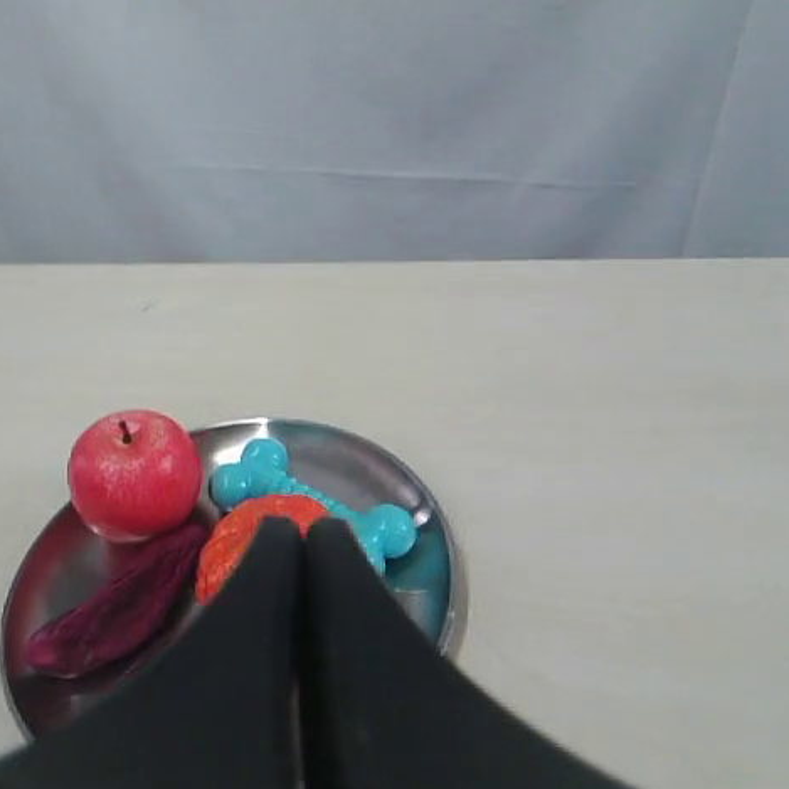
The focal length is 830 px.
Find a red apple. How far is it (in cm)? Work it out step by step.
Pixel: (135, 461)
Edge pixels: (70, 496), (198, 453)
Size in pixels = √((198 - 70)² + (496 - 453)²) = 135 px
Physical size ≈ 8.0 cm
Depth = focal length × physical size / size in pixels = 830 × 8.0 / 135 = 49.2 cm
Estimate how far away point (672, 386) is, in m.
0.56
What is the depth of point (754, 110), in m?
0.92
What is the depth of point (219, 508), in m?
0.53
